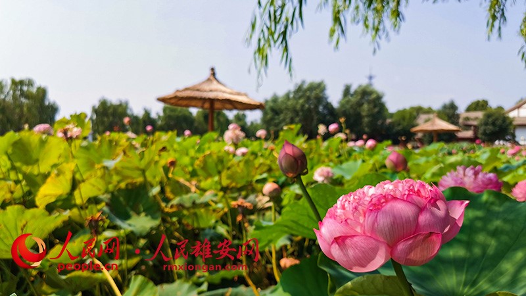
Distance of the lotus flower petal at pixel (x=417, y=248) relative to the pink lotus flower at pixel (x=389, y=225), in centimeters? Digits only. 4.9
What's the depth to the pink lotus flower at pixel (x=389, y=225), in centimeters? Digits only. 75.0
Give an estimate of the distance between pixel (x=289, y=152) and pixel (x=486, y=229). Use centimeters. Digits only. 38.7
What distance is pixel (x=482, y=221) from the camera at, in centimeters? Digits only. 100.6
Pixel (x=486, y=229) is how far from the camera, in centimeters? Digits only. 99.1
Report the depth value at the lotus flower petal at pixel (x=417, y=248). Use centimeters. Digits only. 74.8
